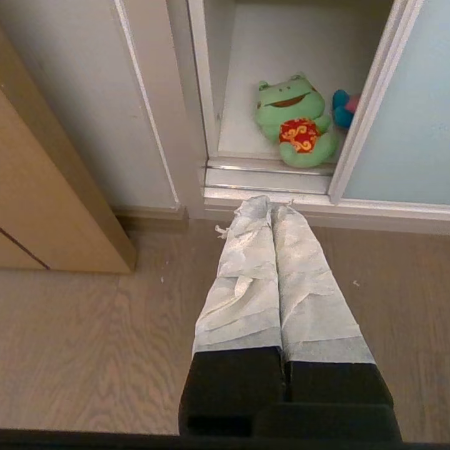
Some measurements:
Input: How wide is the green frog plush from the gripper's point of view in millimetres? Answer in a sentence.
Output: The green frog plush has a width of 120 millimetres.
Input: The green frog plush is how far from the camera in millimetres? Answer in a sentence.
Output: In camera coordinates, the green frog plush has a depth of 720 millimetres.
